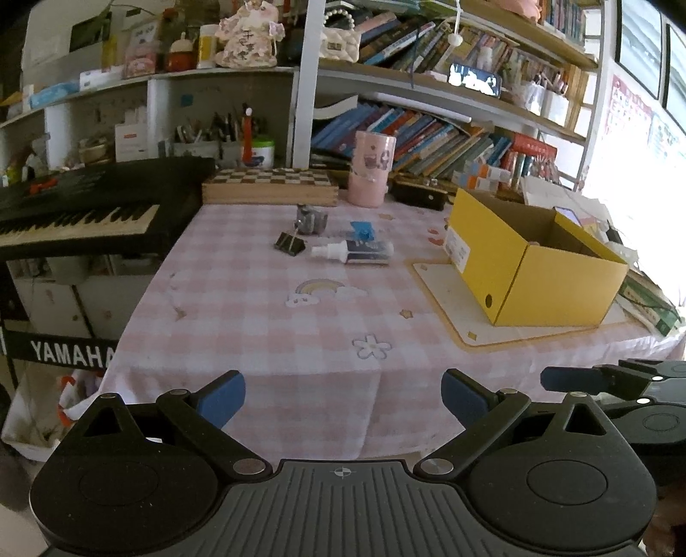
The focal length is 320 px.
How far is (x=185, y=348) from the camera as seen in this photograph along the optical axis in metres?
0.28

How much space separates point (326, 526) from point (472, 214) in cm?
46.9

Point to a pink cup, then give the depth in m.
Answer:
[371, 168], 0.634 m

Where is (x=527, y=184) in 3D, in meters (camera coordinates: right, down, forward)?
(0.524, -0.320, 0.780)

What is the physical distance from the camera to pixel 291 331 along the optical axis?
32.7cm

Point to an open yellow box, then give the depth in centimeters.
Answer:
[531,274], 33.3 centimeters

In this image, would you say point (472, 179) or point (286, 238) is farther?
point (472, 179)

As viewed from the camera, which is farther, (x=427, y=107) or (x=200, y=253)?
(x=427, y=107)

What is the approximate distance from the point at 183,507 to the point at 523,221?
619mm

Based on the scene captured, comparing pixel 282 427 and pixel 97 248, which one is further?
pixel 97 248

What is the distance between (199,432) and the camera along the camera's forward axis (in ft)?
0.23

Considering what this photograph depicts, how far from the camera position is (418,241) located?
1.843 ft

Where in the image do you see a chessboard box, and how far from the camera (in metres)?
(267,186), 0.608 metres

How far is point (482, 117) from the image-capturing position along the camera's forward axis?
87.9 centimetres

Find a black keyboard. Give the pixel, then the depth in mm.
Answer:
(81, 214), 493 mm

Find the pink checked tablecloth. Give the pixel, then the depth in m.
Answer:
(265, 324), 0.330 m

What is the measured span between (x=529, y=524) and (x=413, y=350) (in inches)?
11.46

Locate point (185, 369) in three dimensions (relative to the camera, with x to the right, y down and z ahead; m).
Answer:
(-0.148, 0.069, 0.264)

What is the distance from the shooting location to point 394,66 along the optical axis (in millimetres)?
697

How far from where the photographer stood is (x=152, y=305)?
328 millimetres

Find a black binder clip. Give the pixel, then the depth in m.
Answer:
(290,245), 0.465 m

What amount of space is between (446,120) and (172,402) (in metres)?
0.95

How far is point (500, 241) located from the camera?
0.37 metres
